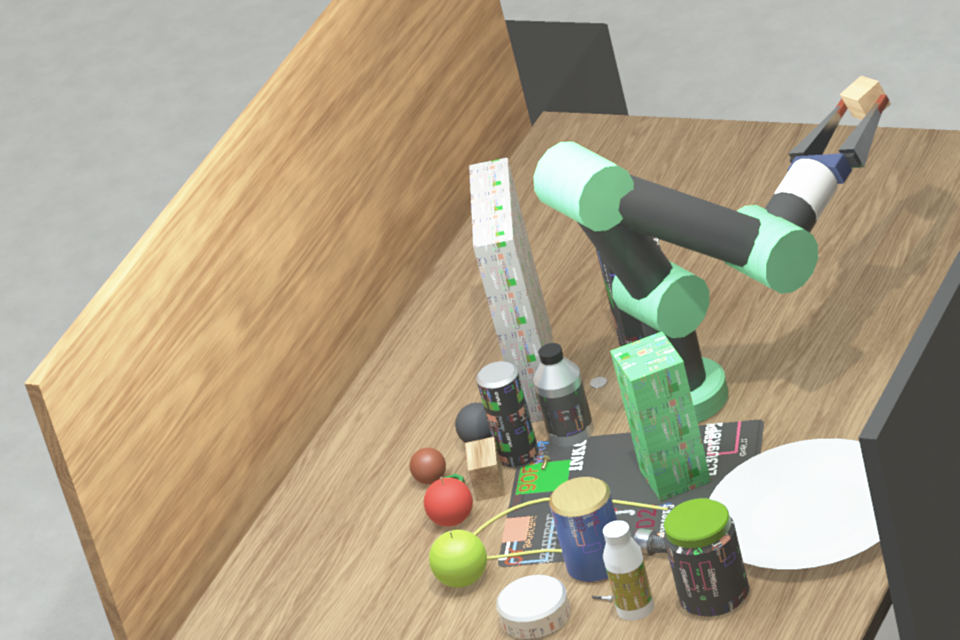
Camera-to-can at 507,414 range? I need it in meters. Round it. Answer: 4.8m
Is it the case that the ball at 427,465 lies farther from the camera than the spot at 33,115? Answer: Nope
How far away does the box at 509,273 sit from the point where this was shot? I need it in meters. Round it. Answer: 4.8m
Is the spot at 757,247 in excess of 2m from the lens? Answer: Yep
